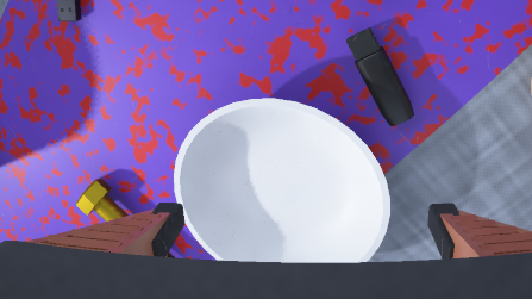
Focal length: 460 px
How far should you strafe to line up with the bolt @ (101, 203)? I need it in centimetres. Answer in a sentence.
The left/right gap between the gripper fingers and the bolt @ (101, 203) measures 11.4 cm to the left.

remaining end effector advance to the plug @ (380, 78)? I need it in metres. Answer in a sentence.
Along where the gripper points, the separation between its tips and the plug @ (380, 78) is 0.064 m.

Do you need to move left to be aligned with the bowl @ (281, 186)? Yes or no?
Yes.

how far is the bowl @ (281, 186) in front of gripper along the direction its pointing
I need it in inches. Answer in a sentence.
The fingertips would draw level with the bowl @ (281, 186) after a forward move of 3.2 in.

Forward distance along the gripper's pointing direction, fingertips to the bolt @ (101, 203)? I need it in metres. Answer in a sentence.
The fingertips would draw level with the bolt @ (101, 203) after a forward move of 0.090 m.

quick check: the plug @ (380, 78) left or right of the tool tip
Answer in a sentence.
Compared with the jaws, the plug @ (380, 78) is off to the right.

